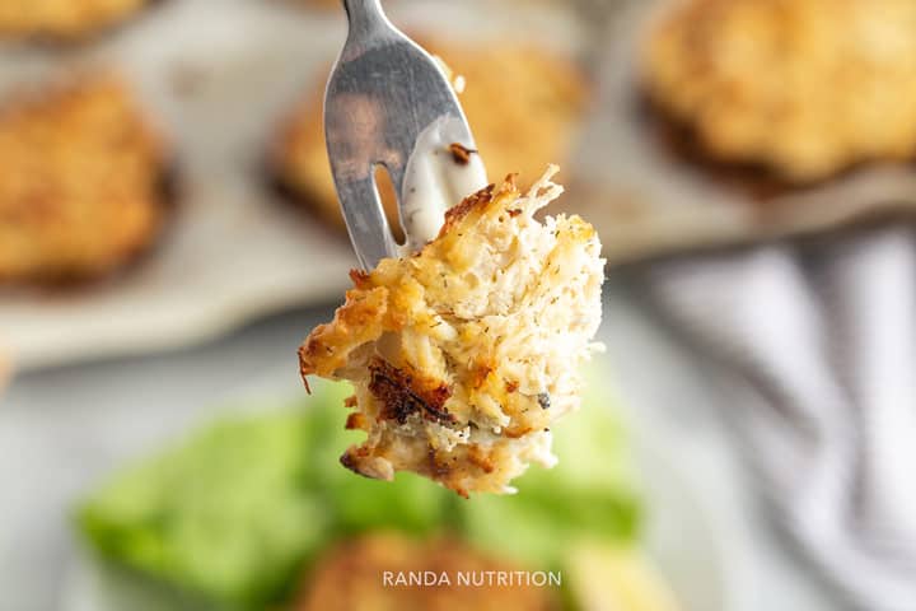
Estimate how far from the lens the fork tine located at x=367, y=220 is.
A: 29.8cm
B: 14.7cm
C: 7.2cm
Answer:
A: 29.8cm
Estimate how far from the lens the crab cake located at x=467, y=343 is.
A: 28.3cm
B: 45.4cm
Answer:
A: 28.3cm
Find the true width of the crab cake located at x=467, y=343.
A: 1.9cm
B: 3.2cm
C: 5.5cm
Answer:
C: 5.5cm
